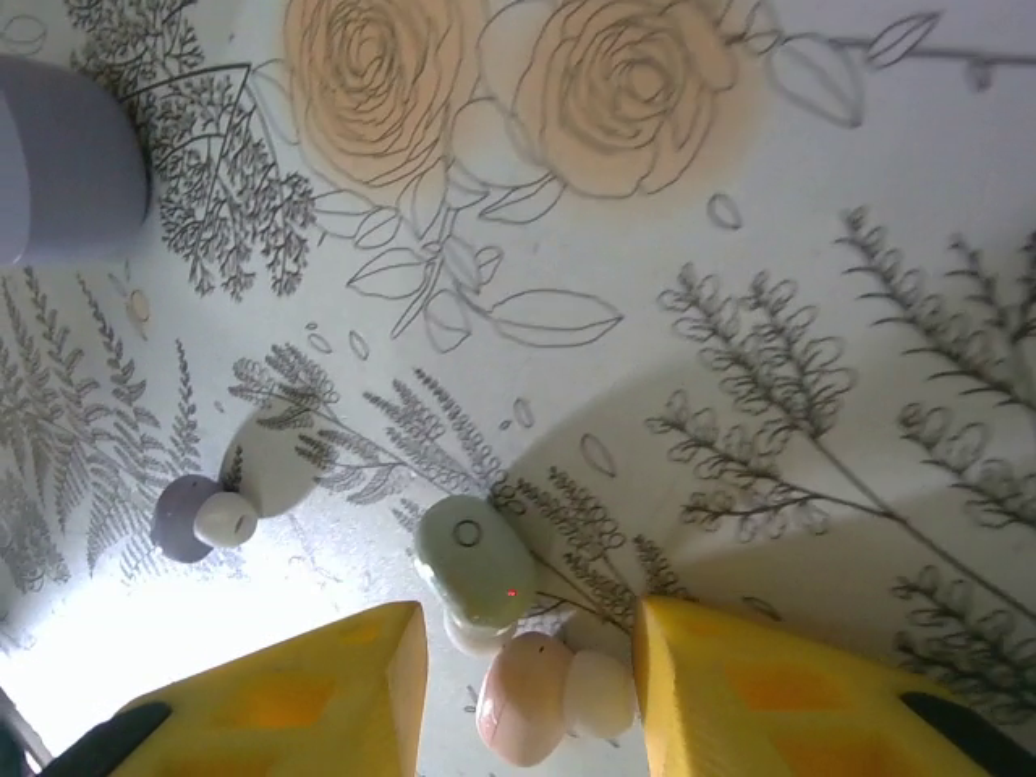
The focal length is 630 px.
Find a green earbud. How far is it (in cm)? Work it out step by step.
Pixel: (473, 562)
Edges: (433, 594), (525, 548)
Size in the image = √((525 - 433)² + (594 - 548)²) = 103 px
Actual size ≈ 1.5 cm
Distance = focal length · actual size / size in the image = 630 · 1.5 / 103 = 9.2 cm
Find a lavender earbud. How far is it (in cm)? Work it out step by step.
Pixel: (204, 518)
Edges: (158, 500), (238, 545)
Size in the image = √((238 - 158)² + (545 - 500)²) = 92 px
Actual size ≈ 2.0 cm
Distance = focal length · actual size / size in the image = 630 · 2.0 / 92 = 13.7 cm
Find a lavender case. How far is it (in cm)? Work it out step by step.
Pixel: (57, 154)
Edges: (75, 73), (75, 258)
Size in the image = 258 - 73 = 185 px
Actual size ≈ 3.5 cm
Distance = focal length · actual size / size in the image = 630 · 3.5 / 185 = 11.9 cm
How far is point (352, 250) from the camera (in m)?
0.107
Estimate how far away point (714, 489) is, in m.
0.083
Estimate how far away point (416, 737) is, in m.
0.087
